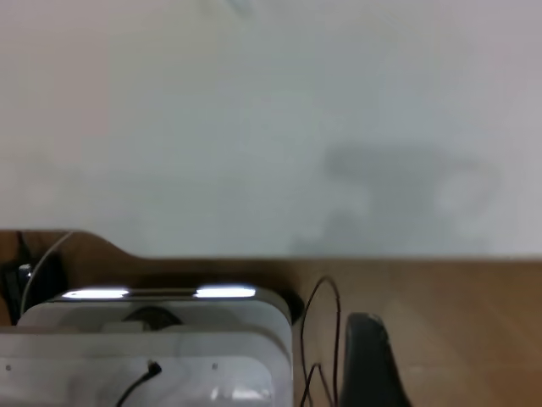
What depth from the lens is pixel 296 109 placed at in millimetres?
429

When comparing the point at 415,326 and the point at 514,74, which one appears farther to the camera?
the point at 415,326

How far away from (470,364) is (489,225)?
915 millimetres

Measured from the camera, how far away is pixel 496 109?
0.424 m

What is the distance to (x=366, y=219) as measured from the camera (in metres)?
0.437

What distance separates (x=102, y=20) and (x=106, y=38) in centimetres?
1.4

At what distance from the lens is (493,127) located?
1.396 feet

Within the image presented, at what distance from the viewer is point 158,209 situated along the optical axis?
441mm

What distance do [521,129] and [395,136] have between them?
0.101 m

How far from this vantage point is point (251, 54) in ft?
1.395

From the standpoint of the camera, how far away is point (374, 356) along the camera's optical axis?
0.101 metres

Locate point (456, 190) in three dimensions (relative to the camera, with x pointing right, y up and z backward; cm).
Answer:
(15.9, 1.5, -43.2)

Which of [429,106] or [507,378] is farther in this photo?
[507,378]

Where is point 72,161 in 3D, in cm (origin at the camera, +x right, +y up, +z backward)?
(-16.4, 4.0, -43.9)

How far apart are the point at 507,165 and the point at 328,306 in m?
0.831

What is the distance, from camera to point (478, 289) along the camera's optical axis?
1.201 metres

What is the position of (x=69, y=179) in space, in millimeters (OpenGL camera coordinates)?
(-168, 25, -441)

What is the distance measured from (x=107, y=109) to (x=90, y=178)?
6.0 cm

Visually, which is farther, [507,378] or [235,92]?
[507,378]

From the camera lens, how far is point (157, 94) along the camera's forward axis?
43.1 centimetres

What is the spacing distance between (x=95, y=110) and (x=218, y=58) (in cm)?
11.2
